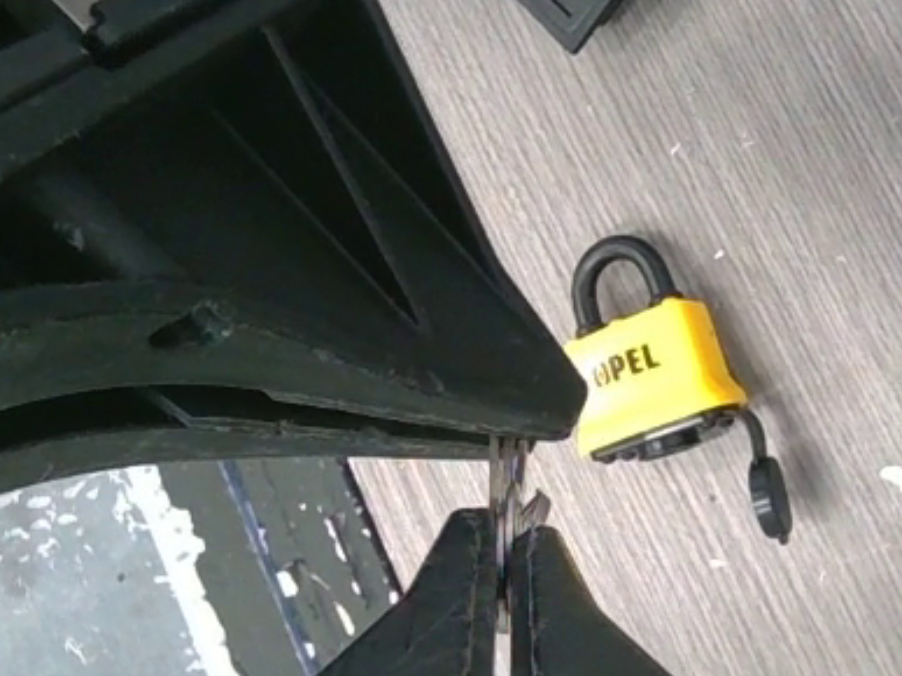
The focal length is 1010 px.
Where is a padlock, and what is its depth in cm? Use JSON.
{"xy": [665, 395], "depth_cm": 28.8}
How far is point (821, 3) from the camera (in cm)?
27.5
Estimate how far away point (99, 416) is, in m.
0.126
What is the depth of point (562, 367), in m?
0.174
